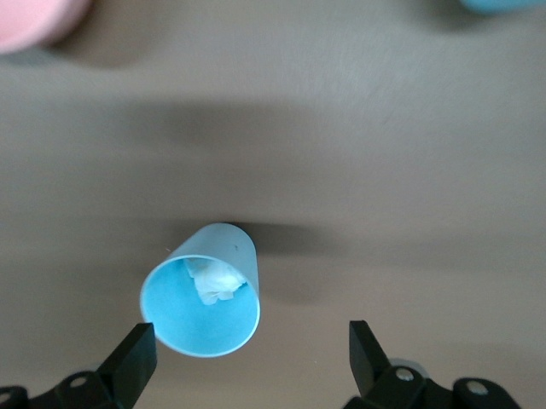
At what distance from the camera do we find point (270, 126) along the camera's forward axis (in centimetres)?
24.8

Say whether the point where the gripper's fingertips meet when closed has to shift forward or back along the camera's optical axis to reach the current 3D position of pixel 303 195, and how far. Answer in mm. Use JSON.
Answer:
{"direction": "forward", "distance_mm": 101}

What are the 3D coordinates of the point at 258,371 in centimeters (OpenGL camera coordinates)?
(-1.7, -16.5, -32.5)

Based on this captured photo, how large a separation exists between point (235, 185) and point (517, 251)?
24.0cm

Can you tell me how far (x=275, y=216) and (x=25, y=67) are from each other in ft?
0.718

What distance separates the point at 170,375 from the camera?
1.091 ft

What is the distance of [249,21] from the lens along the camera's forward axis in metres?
0.226

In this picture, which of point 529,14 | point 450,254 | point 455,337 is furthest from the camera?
point 455,337

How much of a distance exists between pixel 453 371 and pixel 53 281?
0.388m

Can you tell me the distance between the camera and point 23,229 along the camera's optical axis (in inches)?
11.29

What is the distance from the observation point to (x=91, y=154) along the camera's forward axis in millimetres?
262

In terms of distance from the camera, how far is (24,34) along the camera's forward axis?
19.2 centimetres

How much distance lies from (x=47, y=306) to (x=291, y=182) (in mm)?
262

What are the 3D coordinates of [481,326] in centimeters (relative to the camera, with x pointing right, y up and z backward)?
(18.7, -11.0, -29.7)

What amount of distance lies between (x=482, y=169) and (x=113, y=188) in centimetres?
29.3

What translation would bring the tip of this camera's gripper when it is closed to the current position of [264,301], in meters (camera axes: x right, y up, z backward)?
(0.002, -0.027, -0.135)

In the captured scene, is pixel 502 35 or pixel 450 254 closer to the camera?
pixel 502 35

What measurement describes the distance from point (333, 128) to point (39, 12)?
0.694 feet

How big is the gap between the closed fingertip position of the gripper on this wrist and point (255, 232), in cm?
11.9

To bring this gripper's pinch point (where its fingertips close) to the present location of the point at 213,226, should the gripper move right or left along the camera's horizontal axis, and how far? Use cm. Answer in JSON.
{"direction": "left", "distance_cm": 3.9}

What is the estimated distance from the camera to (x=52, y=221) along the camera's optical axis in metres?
0.283

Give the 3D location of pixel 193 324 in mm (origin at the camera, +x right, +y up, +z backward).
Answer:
(-62, -89, -248)

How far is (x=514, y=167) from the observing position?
25.0cm

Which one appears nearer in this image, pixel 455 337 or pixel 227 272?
pixel 227 272

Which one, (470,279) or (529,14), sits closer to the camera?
(529,14)

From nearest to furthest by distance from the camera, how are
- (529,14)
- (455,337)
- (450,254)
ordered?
(529,14) → (450,254) → (455,337)

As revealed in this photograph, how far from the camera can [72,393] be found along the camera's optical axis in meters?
0.098
